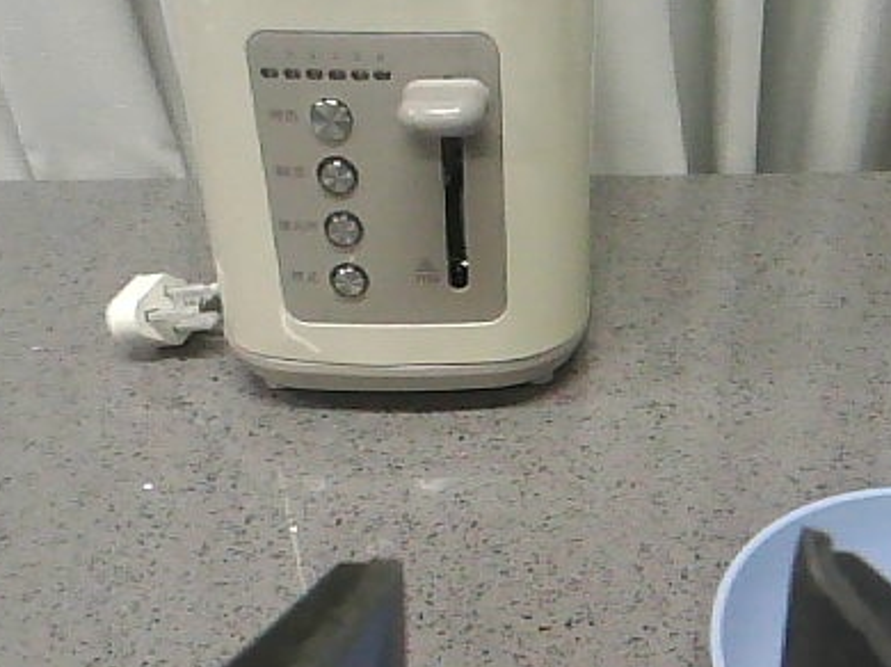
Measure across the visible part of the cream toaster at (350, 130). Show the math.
Physical size ≈ 14.1 cm
Edges: (190, 130), (588, 130)
Apparent size = 588 - 190 = 398 px
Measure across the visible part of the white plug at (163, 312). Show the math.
Physical size ≈ 3.0 cm
Edges: (163, 275), (163, 346)
Apparent size = 346 - 275 = 71 px
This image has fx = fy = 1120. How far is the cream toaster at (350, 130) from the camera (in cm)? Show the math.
Depth = focal length * physical size / apparent size = 1120 * 14.1 / 398 = 39.7 cm
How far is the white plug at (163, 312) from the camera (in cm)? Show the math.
Depth = focal length * physical size / apparent size = 1120 * 3.0 / 71 = 47.3 cm
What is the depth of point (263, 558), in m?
0.380
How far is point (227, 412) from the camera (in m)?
0.453
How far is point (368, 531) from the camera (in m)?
0.392
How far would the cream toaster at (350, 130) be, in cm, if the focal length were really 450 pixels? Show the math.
Depth = focal length * physical size / apparent size = 450 * 14.1 / 398 = 15.9 cm
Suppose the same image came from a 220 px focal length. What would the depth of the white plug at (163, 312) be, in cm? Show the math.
Depth = focal length * physical size / apparent size = 220 * 3.0 / 71 = 9.3 cm
